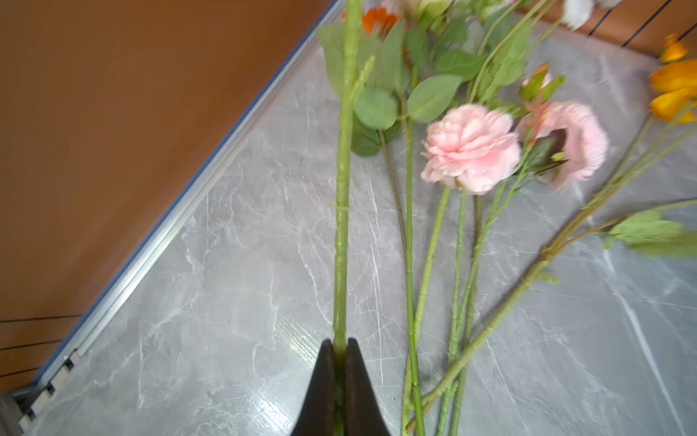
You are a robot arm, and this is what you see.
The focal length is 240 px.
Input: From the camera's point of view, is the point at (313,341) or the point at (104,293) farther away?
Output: The point at (104,293)
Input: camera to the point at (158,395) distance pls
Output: ~0.247 m
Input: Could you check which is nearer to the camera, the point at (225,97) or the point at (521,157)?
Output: The point at (521,157)
